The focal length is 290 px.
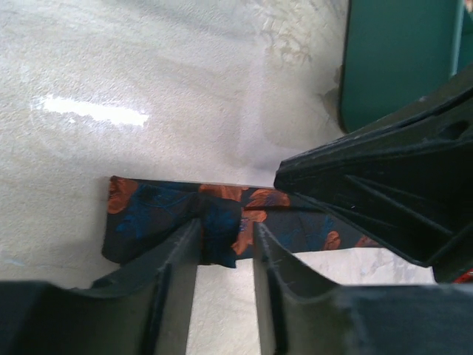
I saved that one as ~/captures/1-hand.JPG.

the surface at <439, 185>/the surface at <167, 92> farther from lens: surface at <167, 92>
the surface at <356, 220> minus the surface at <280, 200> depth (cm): -5.5
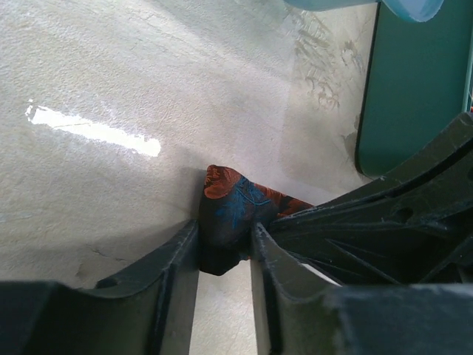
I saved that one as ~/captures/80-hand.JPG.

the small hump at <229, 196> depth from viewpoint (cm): 14.2
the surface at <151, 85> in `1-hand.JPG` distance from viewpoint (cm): 14.3
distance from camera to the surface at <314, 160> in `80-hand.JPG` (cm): 23.1
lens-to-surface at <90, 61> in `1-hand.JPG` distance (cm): 12.5
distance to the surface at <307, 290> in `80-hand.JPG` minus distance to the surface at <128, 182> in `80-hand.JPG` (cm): -6.2
